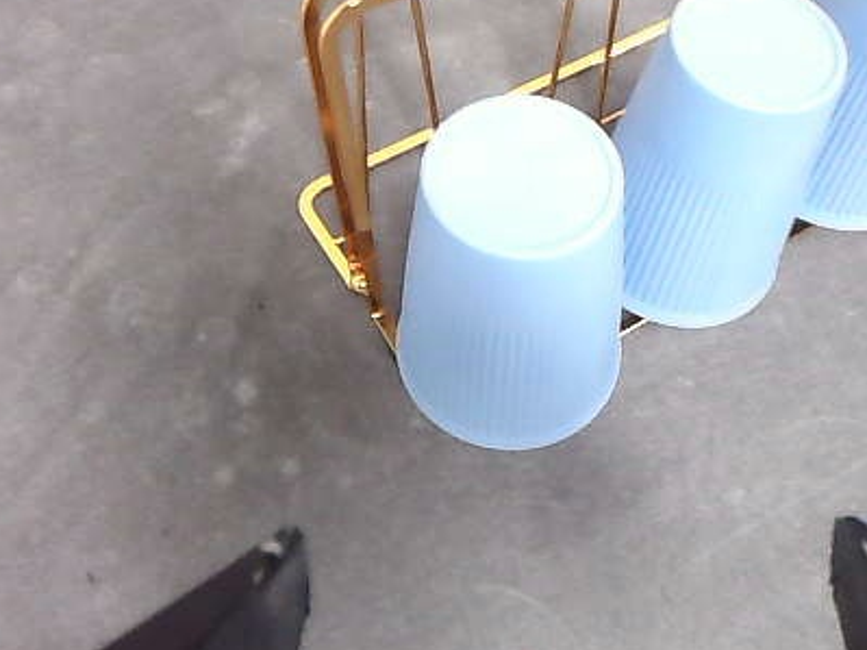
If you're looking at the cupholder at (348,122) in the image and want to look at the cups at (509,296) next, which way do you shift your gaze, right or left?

right

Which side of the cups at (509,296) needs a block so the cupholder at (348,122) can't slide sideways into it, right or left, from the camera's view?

left

